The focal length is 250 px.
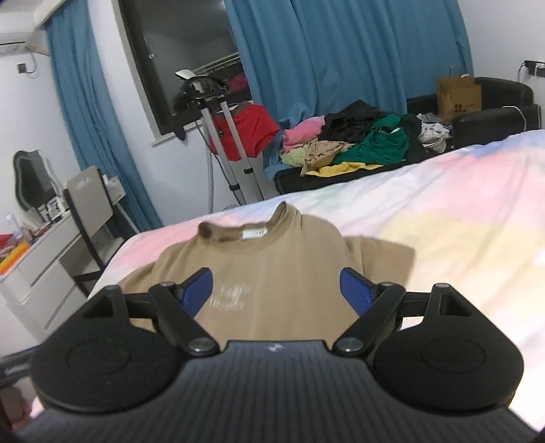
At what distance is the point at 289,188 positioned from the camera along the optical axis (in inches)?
46.52

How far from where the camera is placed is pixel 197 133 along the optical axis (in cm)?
162.6

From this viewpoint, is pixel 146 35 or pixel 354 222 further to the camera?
pixel 146 35

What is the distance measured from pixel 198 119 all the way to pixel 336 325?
1.69 meters

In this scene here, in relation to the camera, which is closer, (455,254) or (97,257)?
(455,254)

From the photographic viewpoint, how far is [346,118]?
123.0cm

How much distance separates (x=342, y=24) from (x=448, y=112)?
0.85m

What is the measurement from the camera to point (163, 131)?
5.535ft

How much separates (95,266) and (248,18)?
1.77 m

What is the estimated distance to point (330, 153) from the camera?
3.731ft

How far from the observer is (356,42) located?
1.27 metres

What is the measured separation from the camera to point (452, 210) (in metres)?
0.40

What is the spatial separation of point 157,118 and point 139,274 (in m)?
1.57

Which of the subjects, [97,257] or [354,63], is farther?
[354,63]

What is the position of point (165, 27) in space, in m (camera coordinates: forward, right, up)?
(1.354, -0.819, 1.349)

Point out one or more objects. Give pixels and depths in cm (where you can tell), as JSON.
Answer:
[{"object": "bed", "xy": [443, 222], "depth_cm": 38.9}, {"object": "black sofa", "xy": [491, 119]}, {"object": "paper bag", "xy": [458, 92], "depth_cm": 108.3}]

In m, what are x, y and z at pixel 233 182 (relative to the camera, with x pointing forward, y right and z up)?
(1.166, -0.205, 0.137)

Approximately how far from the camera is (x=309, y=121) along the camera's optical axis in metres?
1.38
